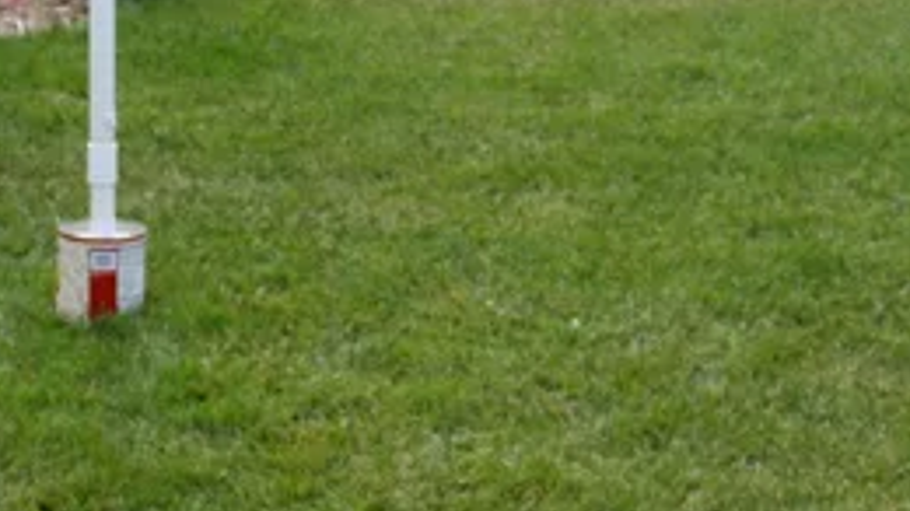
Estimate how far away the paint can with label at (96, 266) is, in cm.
503.1
